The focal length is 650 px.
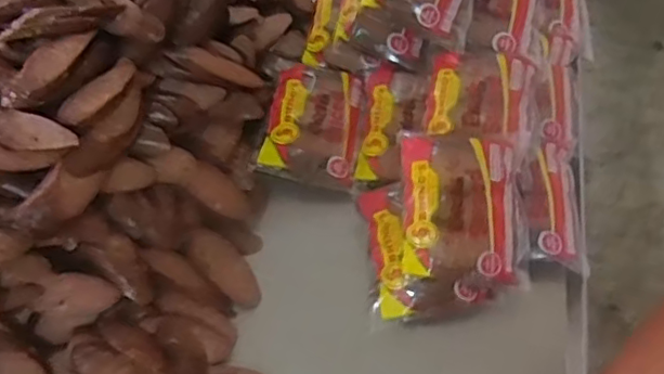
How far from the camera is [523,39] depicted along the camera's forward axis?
0.67 m

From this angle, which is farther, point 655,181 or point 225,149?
point 655,181

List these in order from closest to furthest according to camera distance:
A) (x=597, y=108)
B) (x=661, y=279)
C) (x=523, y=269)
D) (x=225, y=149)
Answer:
(x=523, y=269)
(x=225, y=149)
(x=661, y=279)
(x=597, y=108)

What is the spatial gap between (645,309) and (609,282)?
0.10m

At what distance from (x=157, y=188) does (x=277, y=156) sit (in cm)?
11.9

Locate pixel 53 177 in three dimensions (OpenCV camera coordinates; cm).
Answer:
(-23.2, -0.8, 55.3)

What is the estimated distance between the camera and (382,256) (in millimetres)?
612

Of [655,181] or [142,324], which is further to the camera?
[655,181]

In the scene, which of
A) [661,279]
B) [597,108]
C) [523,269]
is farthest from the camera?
[597,108]

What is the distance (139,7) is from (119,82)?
9.8 cm

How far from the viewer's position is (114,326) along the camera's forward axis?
0.59 m

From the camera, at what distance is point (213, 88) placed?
2.068 ft

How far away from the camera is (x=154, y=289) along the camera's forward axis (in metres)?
0.61

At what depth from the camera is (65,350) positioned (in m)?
0.58

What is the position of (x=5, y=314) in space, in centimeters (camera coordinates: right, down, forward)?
(-28.3, 11.1, 57.9)

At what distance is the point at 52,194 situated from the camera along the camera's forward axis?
54.9 cm

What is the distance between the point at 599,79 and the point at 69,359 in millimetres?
1493

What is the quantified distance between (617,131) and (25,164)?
4.922ft

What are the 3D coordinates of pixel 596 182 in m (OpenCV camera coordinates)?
(0.616, -0.010, 1.501)

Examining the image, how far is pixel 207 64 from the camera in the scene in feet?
2.06

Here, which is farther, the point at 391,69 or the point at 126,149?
the point at 391,69

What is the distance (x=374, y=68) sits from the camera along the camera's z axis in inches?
27.62

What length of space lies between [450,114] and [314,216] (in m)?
0.18
